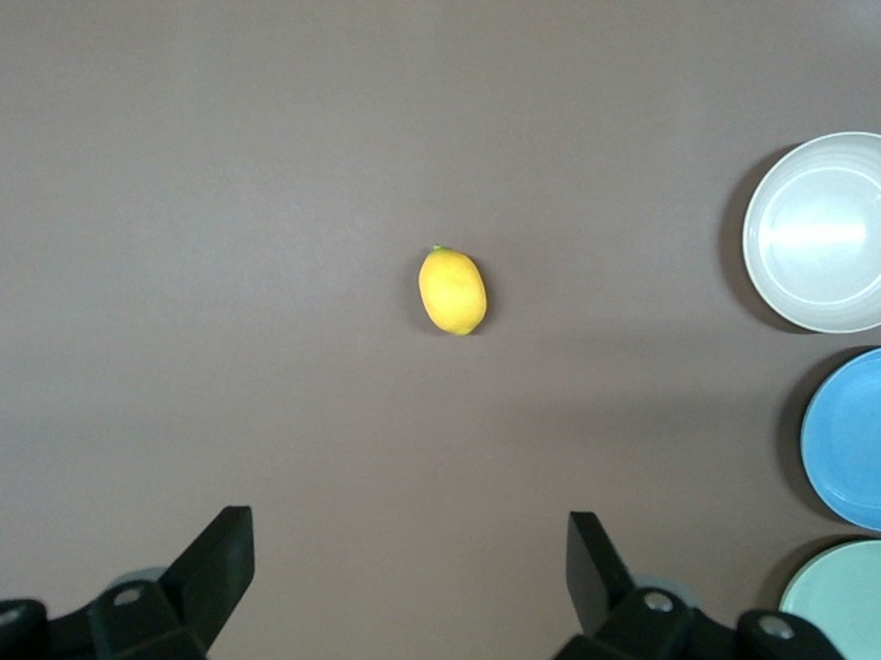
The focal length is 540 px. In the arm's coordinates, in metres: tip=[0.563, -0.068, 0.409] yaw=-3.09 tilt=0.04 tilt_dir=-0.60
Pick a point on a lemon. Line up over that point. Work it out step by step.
Lemon: at (450, 282)
Going straight down, the gripper lands at: (449, 369)
Error right in the image ≈ 0.004 m
Error up in the image ≈ 0.092 m
Image right, in the arm's axes = (cos(yaw), sin(yaw)) = (cos(-3.09), sin(-3.09)) = (-0.999, -0.052)
Image up, in the arm's axes = (-sin(yaw), cos(yaw)) = (0.052, -0.999)
Move = error right · image right + error up · image up = 0.004 · (-0.999, -0.052) + 0.092 · (0.052, -0.999) = (0.001, -0.092) m
New position = tip + move = (0.563, -0.068) + (0.001, -0.092) = (0.564, -0.160) m
Length of the move = √(0.001² + (-0.092)²) = 0.092 m
Already lined up (within 0.02 m)? 0.092 ≥ 0.02, so no
